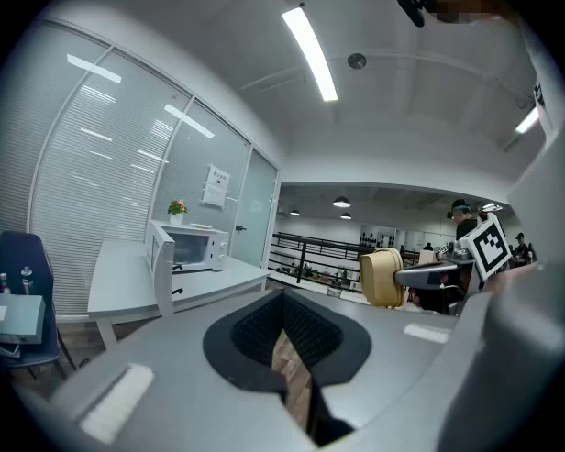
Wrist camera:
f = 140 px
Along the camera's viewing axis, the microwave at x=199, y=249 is 0.79m out.
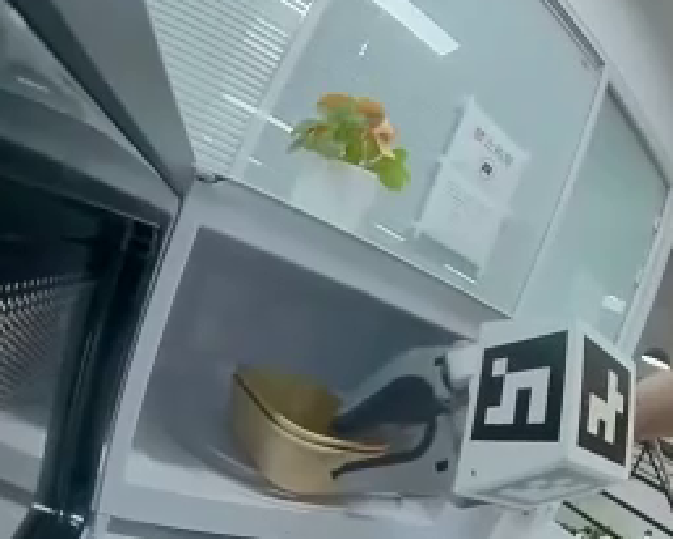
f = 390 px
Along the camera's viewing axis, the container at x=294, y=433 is 0.28m out.
